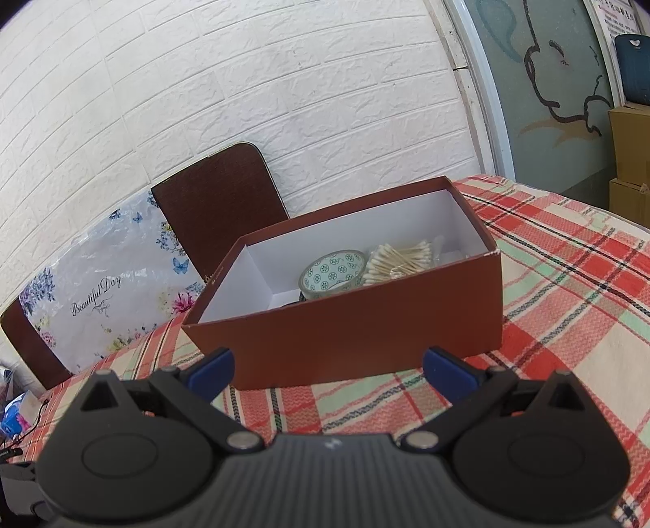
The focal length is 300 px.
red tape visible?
No
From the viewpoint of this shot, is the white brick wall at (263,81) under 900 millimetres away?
Yes
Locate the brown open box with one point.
(357,325)
